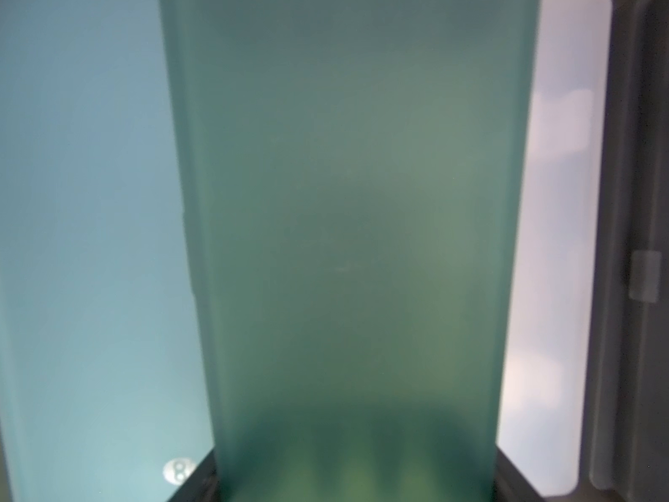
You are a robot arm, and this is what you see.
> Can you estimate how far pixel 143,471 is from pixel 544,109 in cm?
22.4
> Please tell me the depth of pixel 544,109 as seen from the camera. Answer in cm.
11.9
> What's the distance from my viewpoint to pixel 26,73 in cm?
11.1
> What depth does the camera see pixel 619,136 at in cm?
11.5
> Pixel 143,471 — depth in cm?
12.2
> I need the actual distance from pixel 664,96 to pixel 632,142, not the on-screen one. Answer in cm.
1.6
